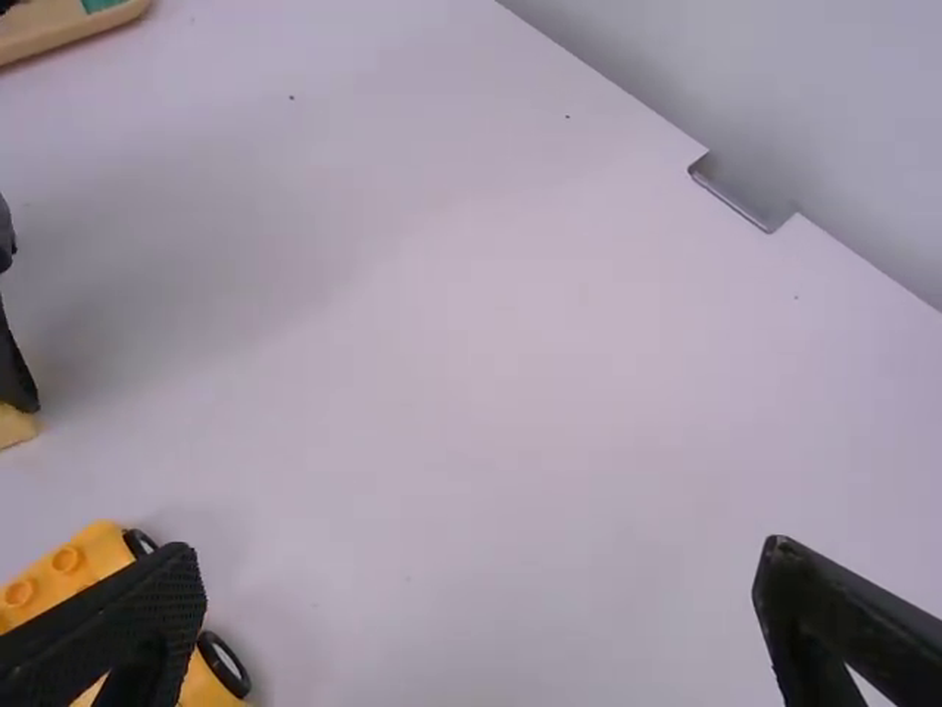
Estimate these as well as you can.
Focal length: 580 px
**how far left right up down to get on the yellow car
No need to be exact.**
Left: 8 centimetres; down: 10 centimetres

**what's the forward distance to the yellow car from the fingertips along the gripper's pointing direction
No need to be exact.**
5 centimetres

